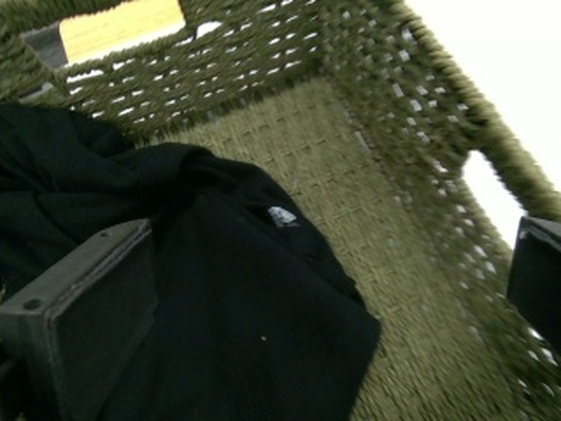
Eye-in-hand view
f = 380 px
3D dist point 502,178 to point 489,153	10mm
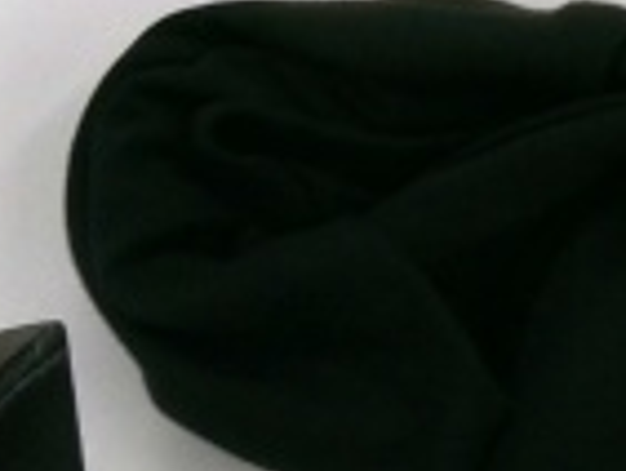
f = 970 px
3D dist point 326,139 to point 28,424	170mm
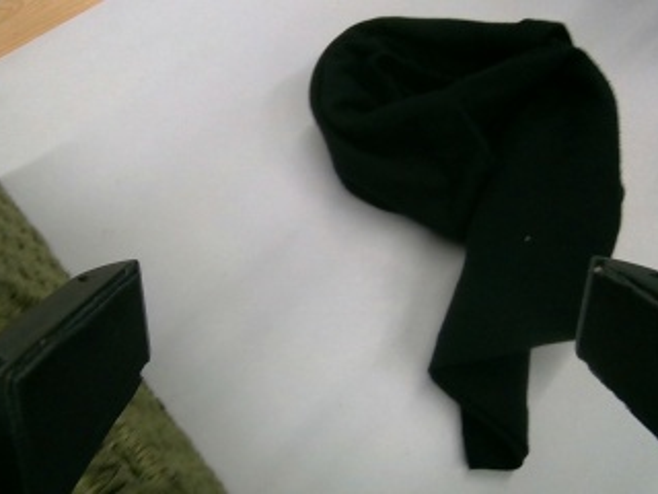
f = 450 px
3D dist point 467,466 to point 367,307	94mm
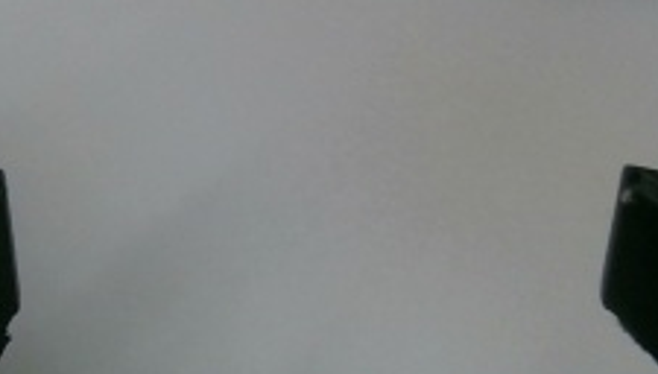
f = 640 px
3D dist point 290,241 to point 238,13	135mm
